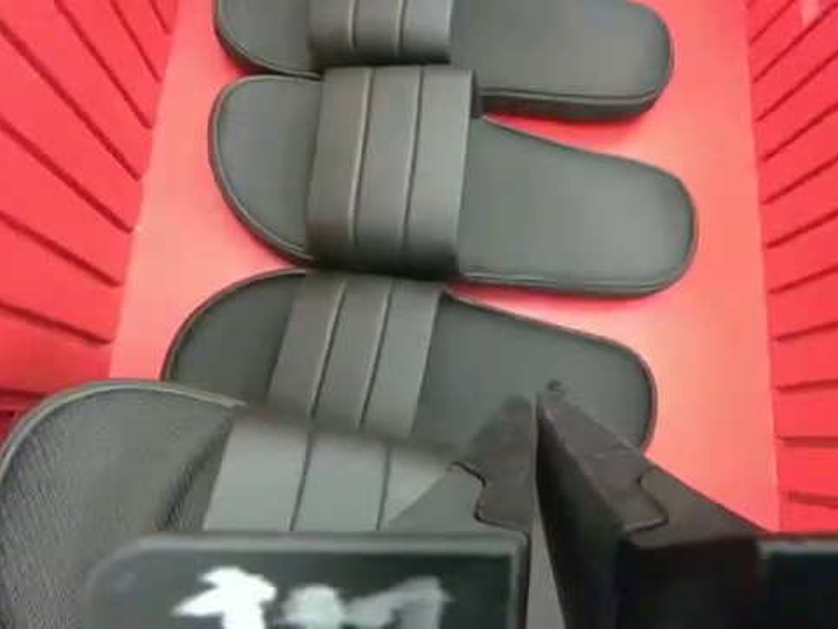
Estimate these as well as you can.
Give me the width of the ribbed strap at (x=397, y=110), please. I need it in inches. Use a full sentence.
In reality, the ribbed strap at (x=397, y=110) is 3.1 in wide.
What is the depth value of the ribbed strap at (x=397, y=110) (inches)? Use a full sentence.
The ribbed strap at (x=397, y=110) has a depth from the camera of 11.8 in.
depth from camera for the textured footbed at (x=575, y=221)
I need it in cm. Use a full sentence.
From the viewpoint of this photo, the textured footbed at (x=575, y=221) is 33.9 cm away.
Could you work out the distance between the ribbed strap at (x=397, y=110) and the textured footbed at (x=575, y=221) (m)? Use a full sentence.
The vector from the ribbed strap at (x=397, y=110) to the textured footbed at (x=575, y=221) has a length of 0.120 m.
